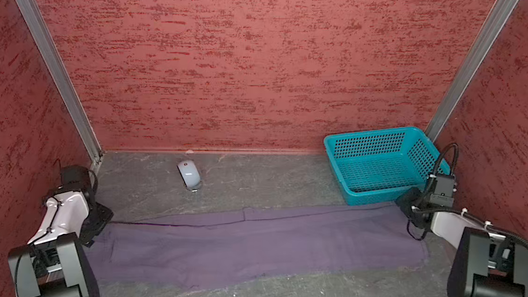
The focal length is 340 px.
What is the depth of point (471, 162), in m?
1.000
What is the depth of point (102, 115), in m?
1.148
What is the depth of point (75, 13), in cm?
89.1
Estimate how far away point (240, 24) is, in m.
0.899
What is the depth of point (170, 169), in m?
1.182
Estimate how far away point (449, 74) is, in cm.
103.4
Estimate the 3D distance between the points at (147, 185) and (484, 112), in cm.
104.3
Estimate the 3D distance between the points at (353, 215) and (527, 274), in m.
0.566
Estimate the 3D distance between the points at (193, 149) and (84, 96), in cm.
40.0
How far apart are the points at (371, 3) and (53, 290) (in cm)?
93.5
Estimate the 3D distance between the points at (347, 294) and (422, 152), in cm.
57.6
